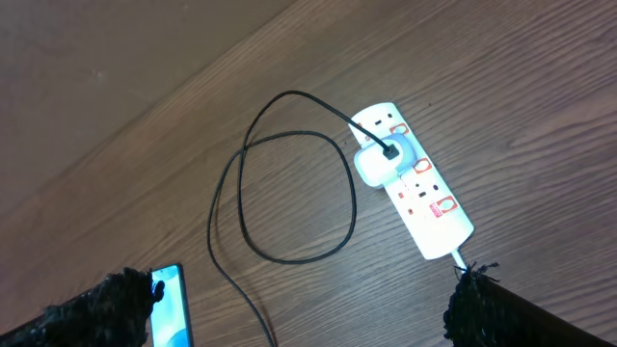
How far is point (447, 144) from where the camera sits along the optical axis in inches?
15.65

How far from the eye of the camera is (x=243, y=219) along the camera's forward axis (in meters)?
0.49

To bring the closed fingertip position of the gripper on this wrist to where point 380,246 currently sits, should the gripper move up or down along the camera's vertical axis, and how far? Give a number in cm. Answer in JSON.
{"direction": "down", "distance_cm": 6.1}

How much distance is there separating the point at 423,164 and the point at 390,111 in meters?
0.08

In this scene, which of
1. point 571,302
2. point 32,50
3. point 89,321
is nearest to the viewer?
point 89,321

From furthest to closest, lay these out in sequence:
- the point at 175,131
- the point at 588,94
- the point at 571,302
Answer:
the point at 175,131, the point at 588,94, the point at 571,302

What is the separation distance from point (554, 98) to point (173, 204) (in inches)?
22.71

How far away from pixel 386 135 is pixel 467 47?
16.1cm

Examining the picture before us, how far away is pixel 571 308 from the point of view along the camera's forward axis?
0.32 meters

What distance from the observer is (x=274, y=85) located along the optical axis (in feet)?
1.70

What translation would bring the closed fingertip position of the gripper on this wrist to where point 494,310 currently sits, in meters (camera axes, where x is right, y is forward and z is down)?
(0.047, -0.018, -0.001)

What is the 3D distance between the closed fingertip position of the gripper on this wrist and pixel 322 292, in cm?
35.2

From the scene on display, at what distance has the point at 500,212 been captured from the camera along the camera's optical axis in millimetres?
360

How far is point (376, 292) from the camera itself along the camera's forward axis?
0.40 m

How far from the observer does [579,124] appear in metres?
0.35

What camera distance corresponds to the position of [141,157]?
0.61 meters

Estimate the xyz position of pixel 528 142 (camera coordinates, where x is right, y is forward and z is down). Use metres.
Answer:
(0.261, 0.363, -0.035)

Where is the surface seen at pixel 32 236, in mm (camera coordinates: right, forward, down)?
(-610, 692, 144)

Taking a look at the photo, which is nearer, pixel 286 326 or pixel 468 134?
pixel 468 134

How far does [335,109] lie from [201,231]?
0.960 feet

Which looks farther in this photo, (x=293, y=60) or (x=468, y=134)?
(x=293, y=60)

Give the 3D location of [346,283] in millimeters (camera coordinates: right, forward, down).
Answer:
(54, 412, 147)

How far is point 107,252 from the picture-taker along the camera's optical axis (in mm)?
592

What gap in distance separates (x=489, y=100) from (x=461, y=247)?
0.18 m

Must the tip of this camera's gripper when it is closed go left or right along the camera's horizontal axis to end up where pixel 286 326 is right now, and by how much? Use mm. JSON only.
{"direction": "left", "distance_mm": 26}

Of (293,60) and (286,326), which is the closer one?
(286,326)

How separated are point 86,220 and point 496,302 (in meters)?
0.75
